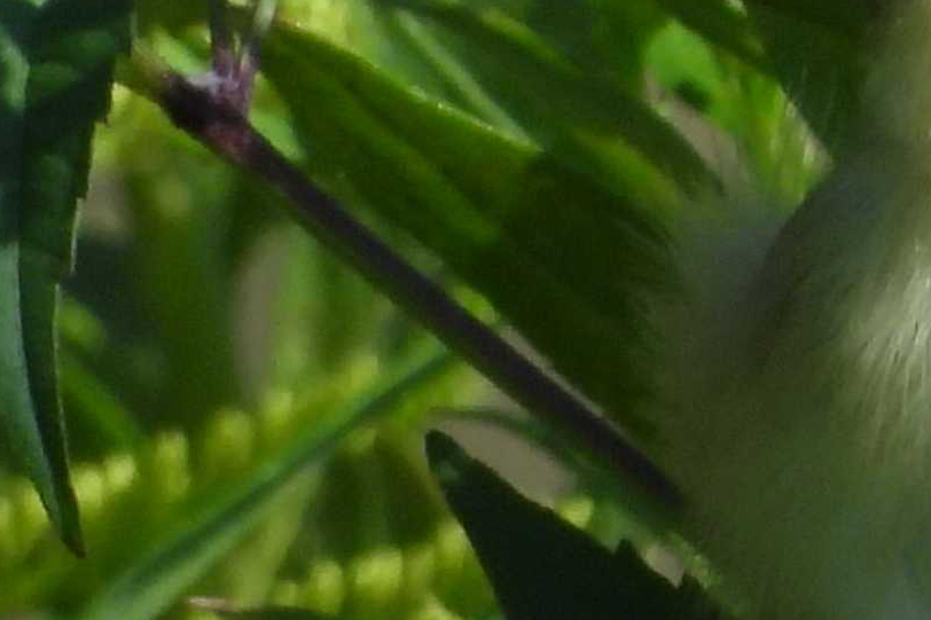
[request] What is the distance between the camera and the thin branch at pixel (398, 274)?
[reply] 17 cm.
